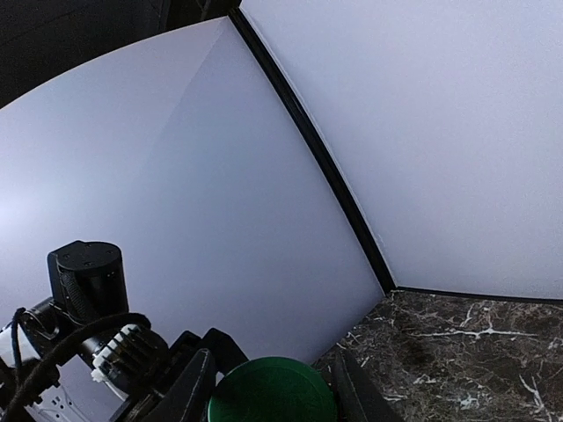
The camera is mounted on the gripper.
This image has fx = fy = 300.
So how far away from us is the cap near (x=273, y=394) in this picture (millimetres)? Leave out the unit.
81
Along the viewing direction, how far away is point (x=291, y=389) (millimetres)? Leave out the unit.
81
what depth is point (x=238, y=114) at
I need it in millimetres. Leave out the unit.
733
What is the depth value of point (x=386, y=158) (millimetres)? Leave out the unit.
643
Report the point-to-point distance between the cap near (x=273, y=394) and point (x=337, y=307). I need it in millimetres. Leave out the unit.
752
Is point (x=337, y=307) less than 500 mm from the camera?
No
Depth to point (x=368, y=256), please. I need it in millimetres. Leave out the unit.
834
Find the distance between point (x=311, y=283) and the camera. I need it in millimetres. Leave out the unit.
759
